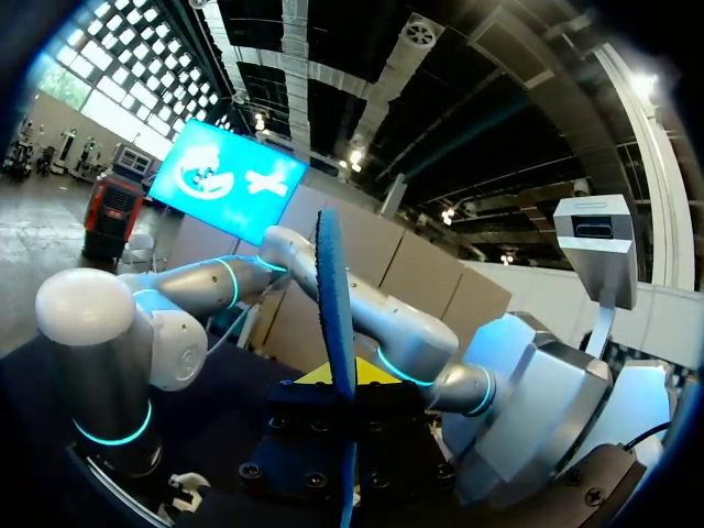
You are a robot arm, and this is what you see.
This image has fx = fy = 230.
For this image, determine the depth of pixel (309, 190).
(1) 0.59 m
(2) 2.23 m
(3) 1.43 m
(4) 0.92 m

2

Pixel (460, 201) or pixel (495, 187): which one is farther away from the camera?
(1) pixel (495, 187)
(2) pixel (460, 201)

2

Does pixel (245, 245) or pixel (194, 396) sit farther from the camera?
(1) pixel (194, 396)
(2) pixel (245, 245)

2

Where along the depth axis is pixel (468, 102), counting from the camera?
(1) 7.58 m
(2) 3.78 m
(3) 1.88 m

2

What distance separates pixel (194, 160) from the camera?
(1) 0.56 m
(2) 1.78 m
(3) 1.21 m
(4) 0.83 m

3

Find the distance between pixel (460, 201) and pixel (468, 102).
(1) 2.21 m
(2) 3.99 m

2

